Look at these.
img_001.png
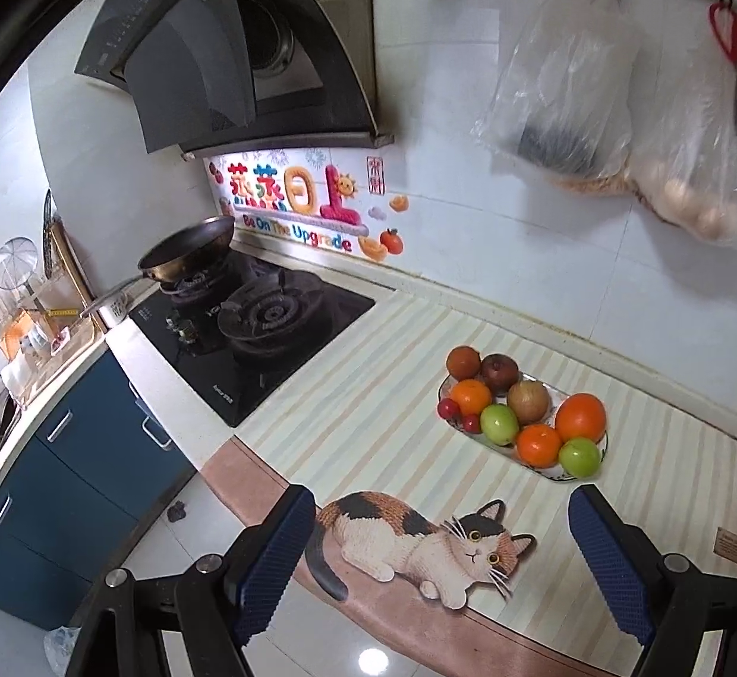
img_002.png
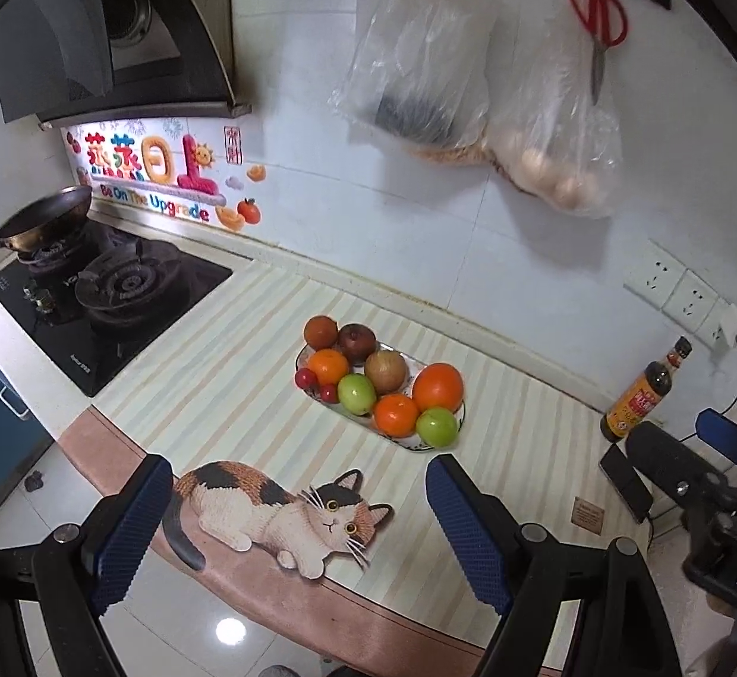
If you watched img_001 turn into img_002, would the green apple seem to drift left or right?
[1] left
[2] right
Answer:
[1] left
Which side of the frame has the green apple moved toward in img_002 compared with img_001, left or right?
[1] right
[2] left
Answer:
[2] left
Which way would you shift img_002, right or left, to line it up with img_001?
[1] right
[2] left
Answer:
[1] right
